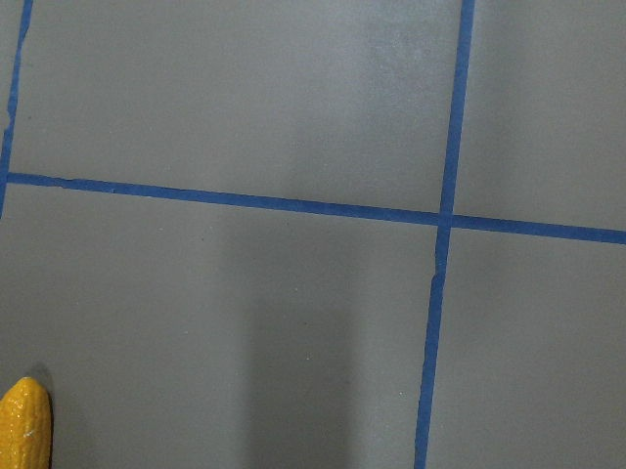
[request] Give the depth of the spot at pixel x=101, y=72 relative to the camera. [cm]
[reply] 41.0 centimeters.
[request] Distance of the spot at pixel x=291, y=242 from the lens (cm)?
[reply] 37.8 centimeters.
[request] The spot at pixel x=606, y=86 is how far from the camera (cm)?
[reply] 34.9 centimeters.
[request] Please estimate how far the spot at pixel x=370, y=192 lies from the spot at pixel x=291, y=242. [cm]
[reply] 7.7 centimeters.
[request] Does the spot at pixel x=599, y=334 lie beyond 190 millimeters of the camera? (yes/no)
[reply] Yes.
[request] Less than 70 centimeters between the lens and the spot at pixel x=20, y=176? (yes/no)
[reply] Yes.
